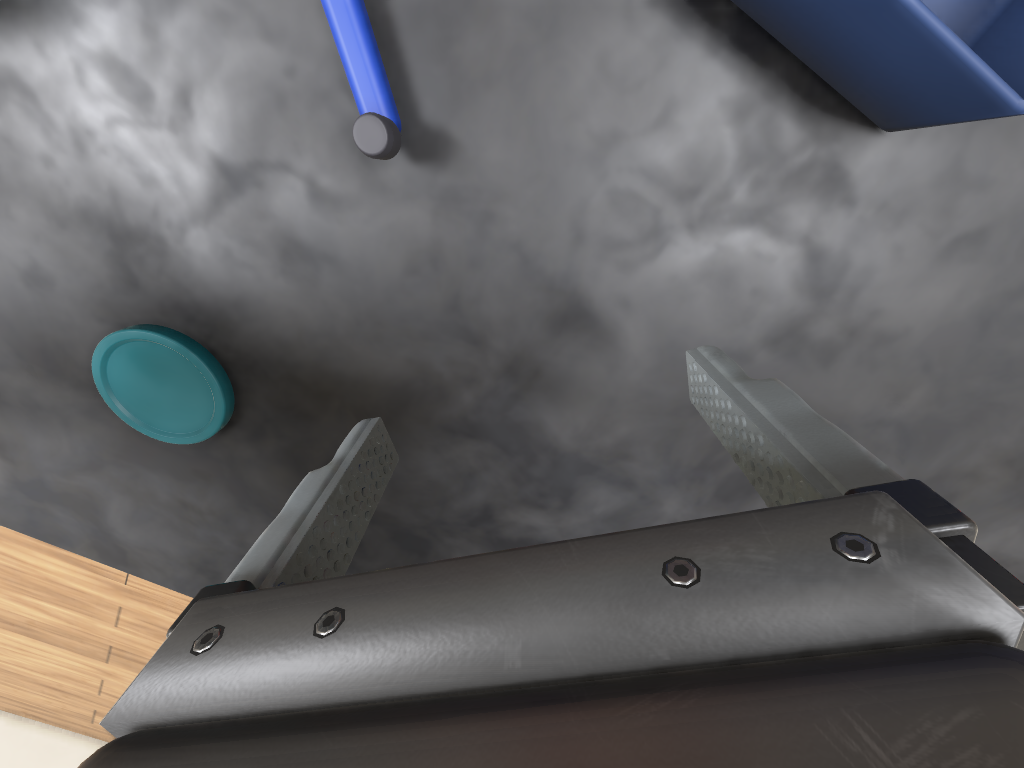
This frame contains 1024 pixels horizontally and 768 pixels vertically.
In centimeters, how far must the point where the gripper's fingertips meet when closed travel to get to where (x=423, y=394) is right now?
9.6

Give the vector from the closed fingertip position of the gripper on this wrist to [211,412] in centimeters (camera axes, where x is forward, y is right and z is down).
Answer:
(8.1, -17.5, 0.7)

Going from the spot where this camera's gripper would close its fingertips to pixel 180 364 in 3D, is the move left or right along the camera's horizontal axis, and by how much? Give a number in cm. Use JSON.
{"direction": "left", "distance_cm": 18.2}

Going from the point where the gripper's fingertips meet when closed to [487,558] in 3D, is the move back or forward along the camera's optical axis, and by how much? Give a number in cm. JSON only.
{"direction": "back", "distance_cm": 8.8}

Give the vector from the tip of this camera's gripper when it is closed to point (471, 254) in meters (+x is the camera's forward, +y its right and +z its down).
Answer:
(0.043, -0.026, -0.070)

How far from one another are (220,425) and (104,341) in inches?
2.65

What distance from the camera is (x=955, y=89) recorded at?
12.4 centimetres

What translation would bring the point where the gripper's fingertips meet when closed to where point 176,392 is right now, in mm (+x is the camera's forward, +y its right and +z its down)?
(76, -190, -4)

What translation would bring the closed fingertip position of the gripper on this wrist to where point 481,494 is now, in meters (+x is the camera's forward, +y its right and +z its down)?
(0.107, -0.026, 0.060)

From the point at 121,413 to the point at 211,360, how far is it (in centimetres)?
6.6

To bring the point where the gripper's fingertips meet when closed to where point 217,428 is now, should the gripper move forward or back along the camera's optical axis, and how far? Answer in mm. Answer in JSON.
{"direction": "forward", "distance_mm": 83}

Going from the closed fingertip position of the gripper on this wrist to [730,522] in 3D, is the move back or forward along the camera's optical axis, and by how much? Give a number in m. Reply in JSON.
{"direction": "back", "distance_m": 0.093}

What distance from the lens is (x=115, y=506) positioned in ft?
0.913

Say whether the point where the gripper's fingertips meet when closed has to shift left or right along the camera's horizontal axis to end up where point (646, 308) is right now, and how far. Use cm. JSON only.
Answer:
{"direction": "right", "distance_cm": 5.8}

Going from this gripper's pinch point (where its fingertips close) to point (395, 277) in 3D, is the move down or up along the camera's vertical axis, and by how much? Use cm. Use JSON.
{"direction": "up", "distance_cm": 6.0}

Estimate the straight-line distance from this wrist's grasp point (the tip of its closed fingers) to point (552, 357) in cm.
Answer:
7.0

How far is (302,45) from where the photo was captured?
0.537ft

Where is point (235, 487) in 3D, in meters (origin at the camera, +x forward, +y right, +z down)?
(0.266, -0.176, 0.066)

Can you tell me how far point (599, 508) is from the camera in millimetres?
260

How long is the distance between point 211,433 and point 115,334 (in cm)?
6.6
